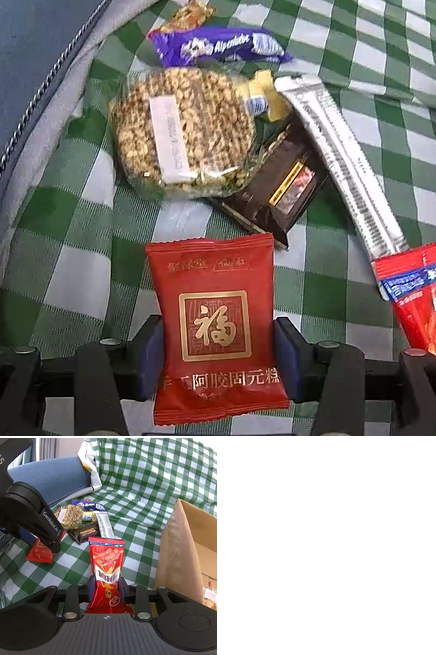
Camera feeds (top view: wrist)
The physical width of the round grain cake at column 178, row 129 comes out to 79 mm.
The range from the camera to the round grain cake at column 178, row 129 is 214 mm.
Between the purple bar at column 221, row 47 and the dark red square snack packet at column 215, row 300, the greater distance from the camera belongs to the purple bar.
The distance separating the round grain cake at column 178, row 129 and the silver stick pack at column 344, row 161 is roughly 110 mm.
